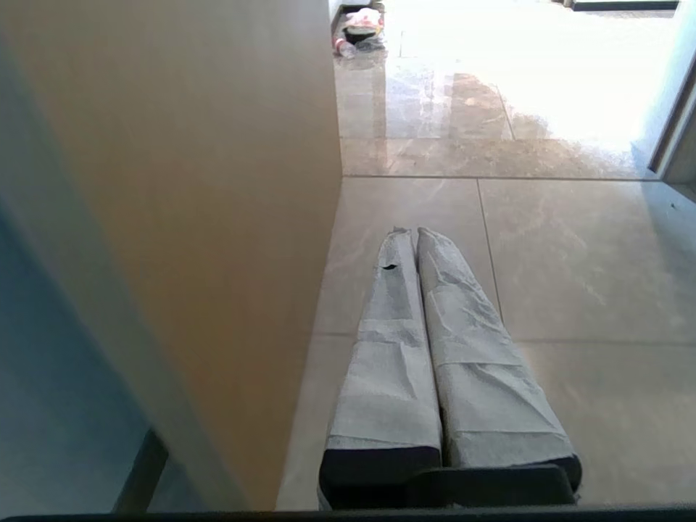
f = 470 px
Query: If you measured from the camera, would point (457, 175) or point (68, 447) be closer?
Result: point (68, 447)
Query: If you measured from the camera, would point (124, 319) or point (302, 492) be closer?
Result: point (124, 319)
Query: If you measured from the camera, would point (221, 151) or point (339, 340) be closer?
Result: point (221, 151)
